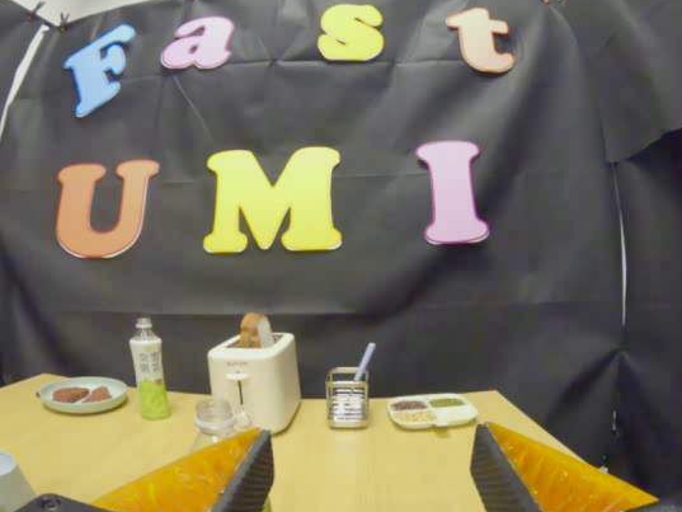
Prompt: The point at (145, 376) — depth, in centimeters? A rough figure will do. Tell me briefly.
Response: 68 cm from the camera.

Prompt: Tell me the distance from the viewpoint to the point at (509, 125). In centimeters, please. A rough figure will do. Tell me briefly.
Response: Depth: 98 cm.

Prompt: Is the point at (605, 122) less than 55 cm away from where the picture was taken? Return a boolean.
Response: False

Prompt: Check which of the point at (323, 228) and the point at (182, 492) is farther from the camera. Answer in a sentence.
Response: The point at (323, 228) is the more distant one.

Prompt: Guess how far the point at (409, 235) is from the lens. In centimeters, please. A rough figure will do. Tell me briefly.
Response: Estimated at 100 cm.

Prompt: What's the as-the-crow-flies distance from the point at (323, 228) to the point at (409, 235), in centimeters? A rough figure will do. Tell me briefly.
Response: Straight line: 22 cm.

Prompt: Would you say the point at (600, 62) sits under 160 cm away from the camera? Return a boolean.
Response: True

